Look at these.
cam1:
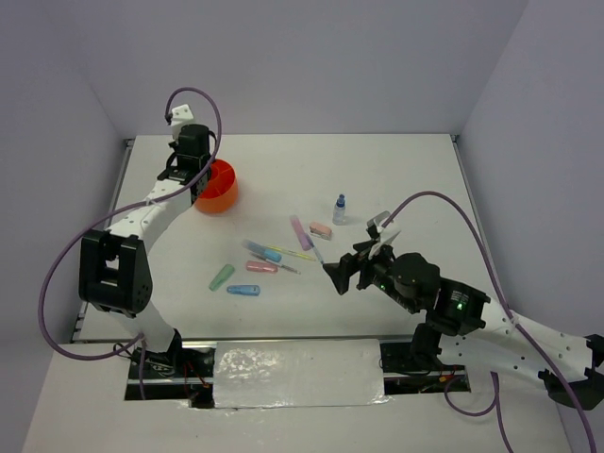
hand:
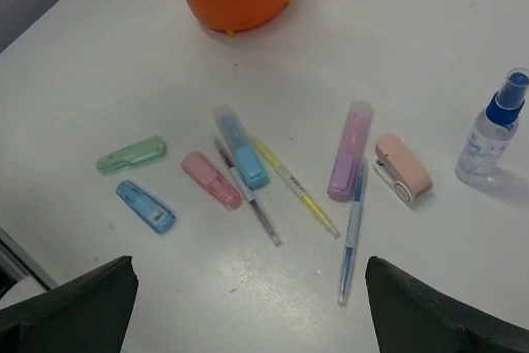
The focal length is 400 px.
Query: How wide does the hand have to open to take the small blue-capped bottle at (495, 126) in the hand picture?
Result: Looks like 3.0 centimetres.
